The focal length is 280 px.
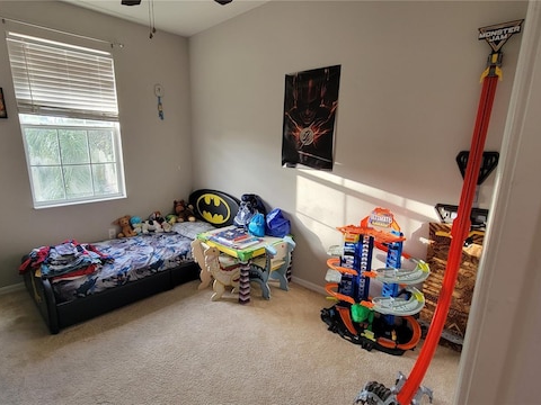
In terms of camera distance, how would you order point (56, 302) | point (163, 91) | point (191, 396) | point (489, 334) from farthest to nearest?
point (163, 91)
point (56, 302)
point (191, 396)
point (489, 334)

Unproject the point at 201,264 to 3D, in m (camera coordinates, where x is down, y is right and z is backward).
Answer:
(0.59, -0.66, -2.62)

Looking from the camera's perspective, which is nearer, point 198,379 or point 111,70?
point 198,379

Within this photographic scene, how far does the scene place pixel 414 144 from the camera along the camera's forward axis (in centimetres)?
207

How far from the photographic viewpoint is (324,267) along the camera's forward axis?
2676 mm

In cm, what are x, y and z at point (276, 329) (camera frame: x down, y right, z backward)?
(95, 4, -215)

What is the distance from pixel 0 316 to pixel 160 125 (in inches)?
92.3

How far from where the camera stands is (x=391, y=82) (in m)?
2.10

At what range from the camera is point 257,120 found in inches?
114

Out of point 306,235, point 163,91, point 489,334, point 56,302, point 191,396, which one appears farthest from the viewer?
point 163,91

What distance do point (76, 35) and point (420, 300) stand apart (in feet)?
11.9

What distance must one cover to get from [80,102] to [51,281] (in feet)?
5.75

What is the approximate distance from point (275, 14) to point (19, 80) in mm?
2326

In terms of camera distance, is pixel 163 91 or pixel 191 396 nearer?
pixel 191 396

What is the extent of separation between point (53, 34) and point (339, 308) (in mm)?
3419

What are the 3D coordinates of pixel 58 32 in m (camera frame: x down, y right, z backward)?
(-1.55, -1.94, -2.42)

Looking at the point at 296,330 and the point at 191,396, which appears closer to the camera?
the point at 191,396

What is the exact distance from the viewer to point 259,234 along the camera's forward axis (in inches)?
108

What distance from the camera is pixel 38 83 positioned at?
7.83 ft

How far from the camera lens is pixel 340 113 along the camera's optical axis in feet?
7.74

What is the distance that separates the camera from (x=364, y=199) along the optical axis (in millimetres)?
2345

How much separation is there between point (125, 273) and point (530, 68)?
256 centimetres

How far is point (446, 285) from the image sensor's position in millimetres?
1421
